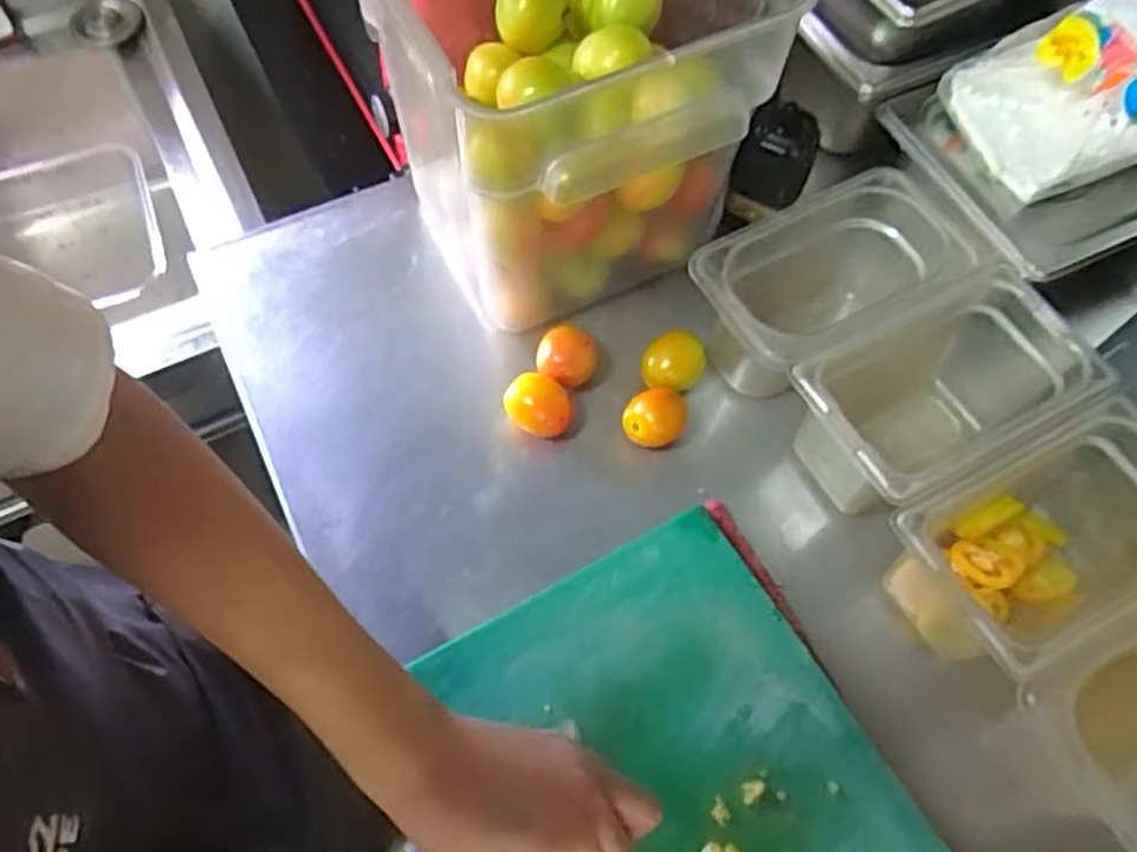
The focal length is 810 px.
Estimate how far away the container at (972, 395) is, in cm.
53.5
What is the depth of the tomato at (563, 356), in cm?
59.0
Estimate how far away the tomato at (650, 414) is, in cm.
57.4
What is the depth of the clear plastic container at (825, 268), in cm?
57.3
